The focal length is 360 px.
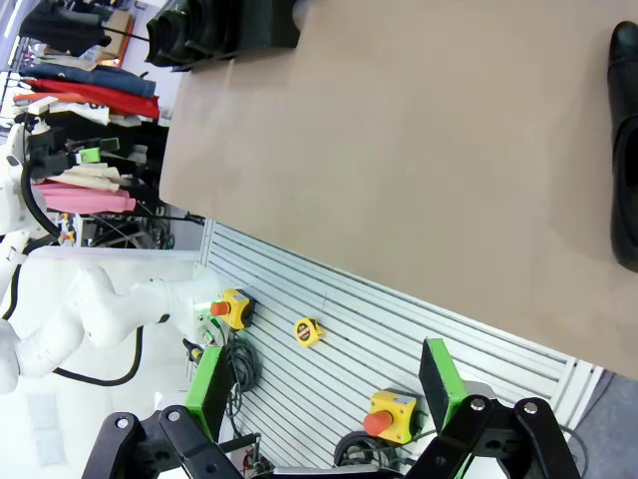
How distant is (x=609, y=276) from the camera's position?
0.971ft

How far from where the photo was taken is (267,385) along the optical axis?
2.832 ft

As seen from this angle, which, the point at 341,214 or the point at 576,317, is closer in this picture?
the point at 576,317

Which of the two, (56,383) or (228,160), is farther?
(56,383)

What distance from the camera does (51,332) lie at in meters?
0.677

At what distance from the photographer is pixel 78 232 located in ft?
7.847

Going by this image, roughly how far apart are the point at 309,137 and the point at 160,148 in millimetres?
1524

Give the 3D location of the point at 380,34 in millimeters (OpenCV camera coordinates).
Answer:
(97, -330, 497)

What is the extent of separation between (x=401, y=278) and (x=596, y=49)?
0.397m

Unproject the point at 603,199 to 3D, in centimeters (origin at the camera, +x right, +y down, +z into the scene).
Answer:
(30.6, -5.0, 30.1)

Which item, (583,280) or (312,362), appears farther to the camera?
(312,362)

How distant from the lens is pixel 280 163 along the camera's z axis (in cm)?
64.3

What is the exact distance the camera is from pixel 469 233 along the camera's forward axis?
41.3 cm

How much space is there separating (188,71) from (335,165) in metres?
0.670

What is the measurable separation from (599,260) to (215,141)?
776 mm

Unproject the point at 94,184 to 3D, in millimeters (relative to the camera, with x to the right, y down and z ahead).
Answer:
(-1136, -311, 1577)

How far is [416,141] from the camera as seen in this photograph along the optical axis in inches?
18.18

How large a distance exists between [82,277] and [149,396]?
1658mm

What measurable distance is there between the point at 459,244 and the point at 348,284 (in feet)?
1.033

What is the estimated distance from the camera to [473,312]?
1.335 feet

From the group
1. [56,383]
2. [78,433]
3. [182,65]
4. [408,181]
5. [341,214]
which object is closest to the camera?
[408,181]

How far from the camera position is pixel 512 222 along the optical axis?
1.232ft

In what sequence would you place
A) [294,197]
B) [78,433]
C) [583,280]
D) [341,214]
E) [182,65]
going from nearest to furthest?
[583,280]
[341,214]
[294,197]
[182,65]
[78,433]
